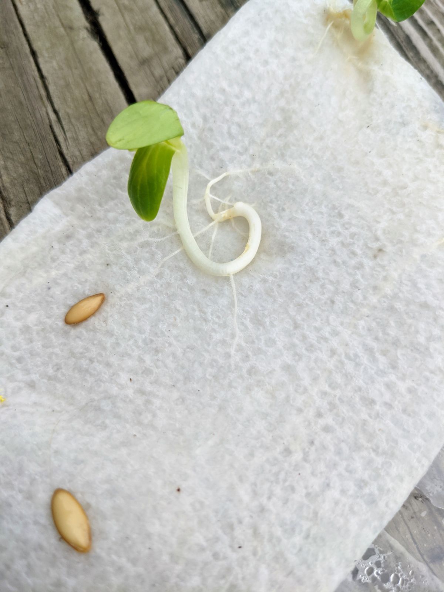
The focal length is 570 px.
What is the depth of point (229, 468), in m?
0.083
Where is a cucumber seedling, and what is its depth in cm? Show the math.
Pixel: (155, 171)
Edge pixels: (122, 111), (240, 270)
Apparent span = √((240 − 122)² + (270 − 111)²) = 198 px
Physical span ≈ 2.9 cm
Distance from the camera = focal length × physical span ÷ apparent span = 570 × 2.9 ÷ 198 = 8.3 cm
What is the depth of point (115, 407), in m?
0.087
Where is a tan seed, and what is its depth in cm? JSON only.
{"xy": [71, 520], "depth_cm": 7.9}
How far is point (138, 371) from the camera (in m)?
0.089
